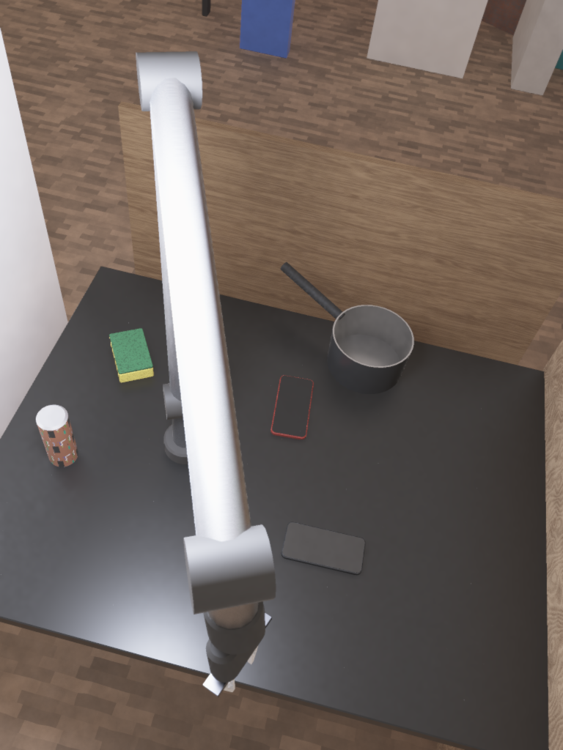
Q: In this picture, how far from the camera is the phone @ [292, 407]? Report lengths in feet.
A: 4.5
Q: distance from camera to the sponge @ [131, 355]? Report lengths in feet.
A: 4.6
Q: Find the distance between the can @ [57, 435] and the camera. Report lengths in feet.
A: 3.8
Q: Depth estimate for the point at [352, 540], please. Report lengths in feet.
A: 4.0
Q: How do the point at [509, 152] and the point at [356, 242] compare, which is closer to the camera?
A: point at [356, 242]
